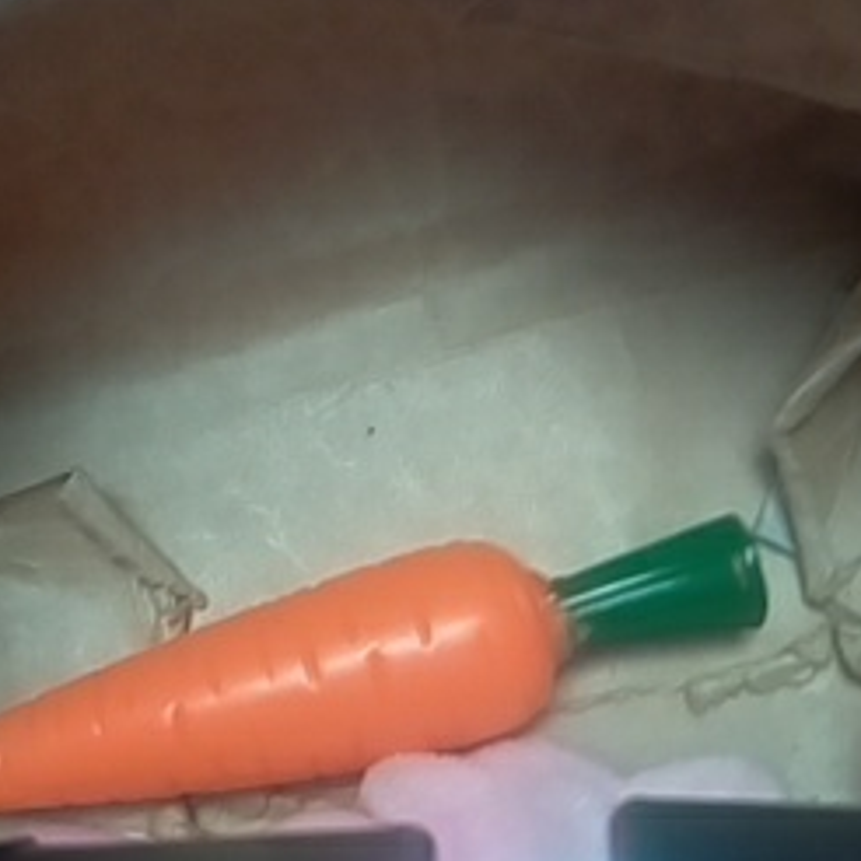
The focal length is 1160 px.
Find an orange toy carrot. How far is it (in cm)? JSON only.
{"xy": [432, 649], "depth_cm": 18.7}
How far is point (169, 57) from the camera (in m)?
0.179
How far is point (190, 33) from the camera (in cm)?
17.7
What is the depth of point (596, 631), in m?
0.204
